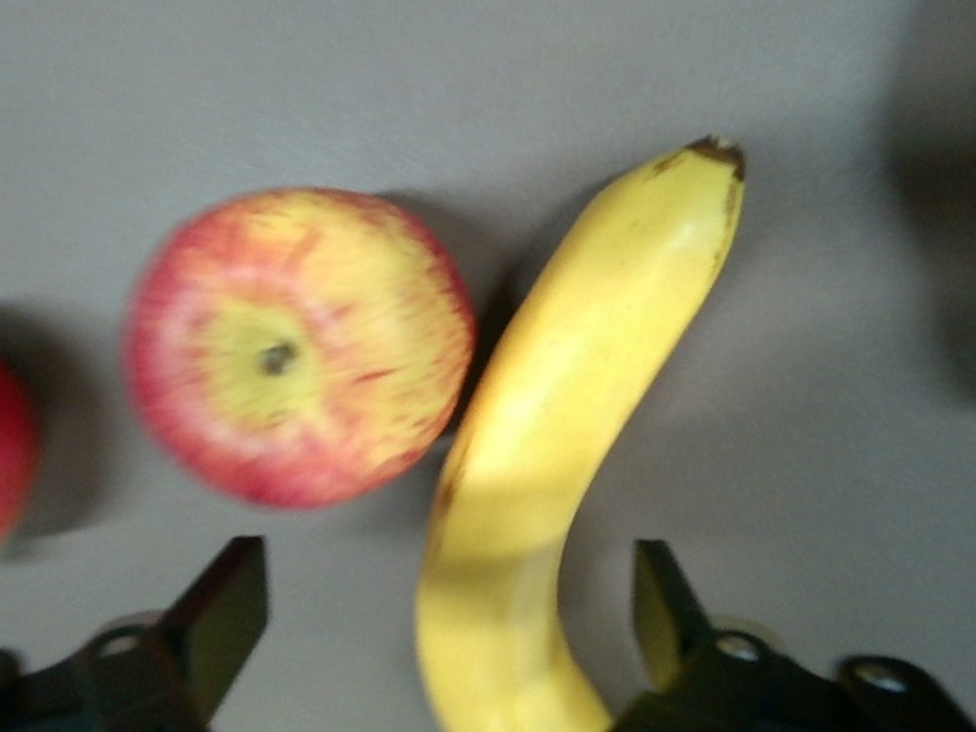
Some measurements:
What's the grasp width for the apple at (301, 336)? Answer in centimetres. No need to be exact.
7 centimetres.

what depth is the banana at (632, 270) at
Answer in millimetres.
146 millimetres.

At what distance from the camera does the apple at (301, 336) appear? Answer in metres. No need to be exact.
0.13 metres.

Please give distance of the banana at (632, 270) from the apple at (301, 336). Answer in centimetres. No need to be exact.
7 centimetres.

